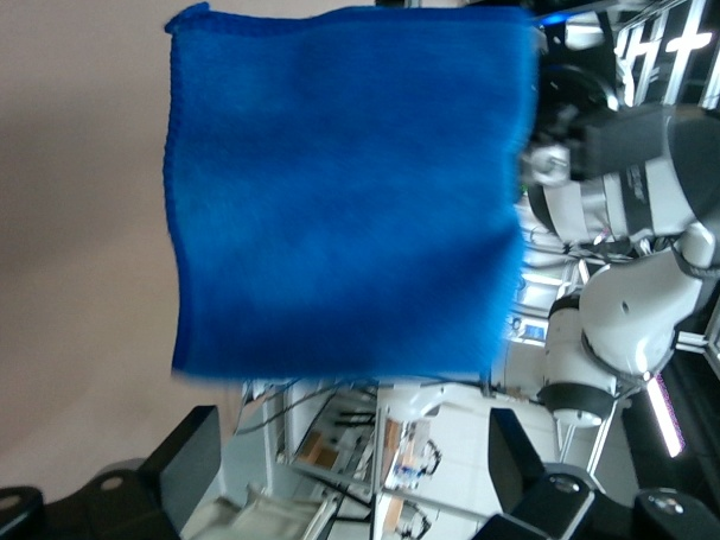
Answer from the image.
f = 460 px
the towel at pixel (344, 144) in-plane end effector correction (cm; use signs: + is right and up): (0.0, 9.8)
viewer distance to the towel (cm): 12.7
